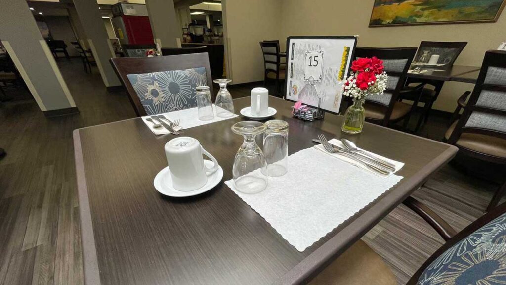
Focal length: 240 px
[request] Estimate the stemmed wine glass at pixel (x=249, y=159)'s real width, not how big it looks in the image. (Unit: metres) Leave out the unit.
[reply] 0.068
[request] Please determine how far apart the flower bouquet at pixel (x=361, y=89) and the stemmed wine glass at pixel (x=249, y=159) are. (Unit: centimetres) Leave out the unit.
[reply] 39.2
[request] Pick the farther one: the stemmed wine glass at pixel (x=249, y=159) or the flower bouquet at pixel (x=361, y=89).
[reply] flower bouquet
